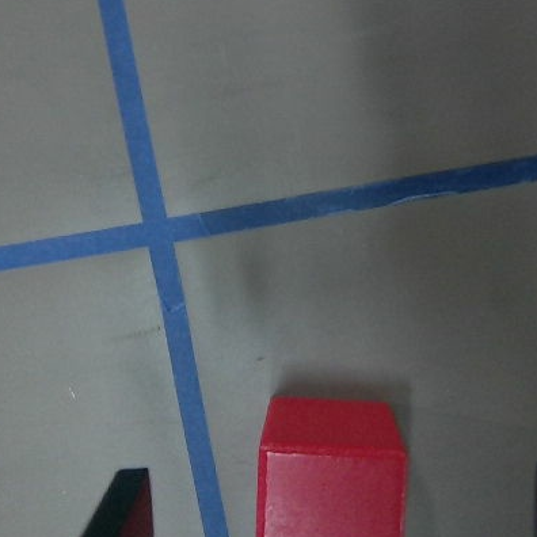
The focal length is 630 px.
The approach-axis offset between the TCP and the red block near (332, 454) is 4.6 cm.
